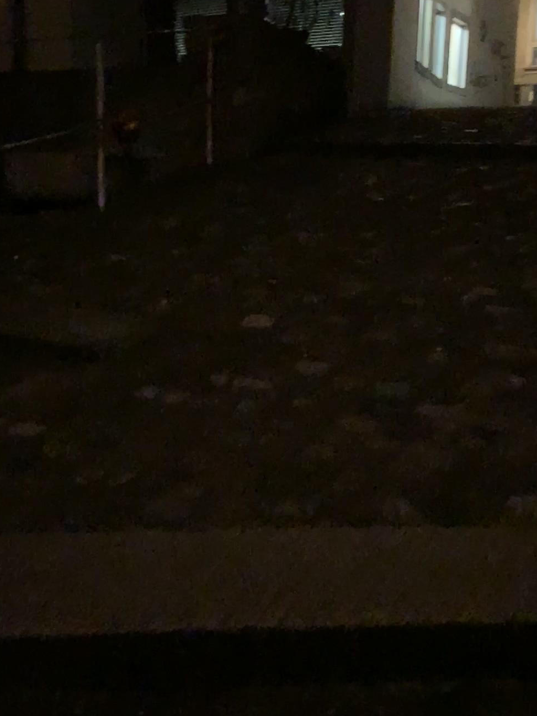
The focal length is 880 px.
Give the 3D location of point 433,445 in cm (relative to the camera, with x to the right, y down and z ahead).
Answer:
(37, 20, 200)

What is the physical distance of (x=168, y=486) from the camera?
179cm

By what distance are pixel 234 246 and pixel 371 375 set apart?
1251mm

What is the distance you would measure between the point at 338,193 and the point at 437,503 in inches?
110

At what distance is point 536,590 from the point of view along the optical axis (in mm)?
1501

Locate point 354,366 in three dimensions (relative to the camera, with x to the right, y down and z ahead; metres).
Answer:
(0.24, 0.02, 2.41)

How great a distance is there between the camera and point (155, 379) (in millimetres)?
2339

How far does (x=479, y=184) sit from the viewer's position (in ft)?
14.8

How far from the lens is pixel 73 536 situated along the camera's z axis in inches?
62.4

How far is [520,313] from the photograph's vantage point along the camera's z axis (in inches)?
110

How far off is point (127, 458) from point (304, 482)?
1.28 feet

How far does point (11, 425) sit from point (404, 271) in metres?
1.62

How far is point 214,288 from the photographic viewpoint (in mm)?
2997

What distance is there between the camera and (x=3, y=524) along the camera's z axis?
5.33ft

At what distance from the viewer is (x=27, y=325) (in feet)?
8.90

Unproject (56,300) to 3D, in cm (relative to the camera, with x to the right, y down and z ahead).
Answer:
(-70, -19, 290)
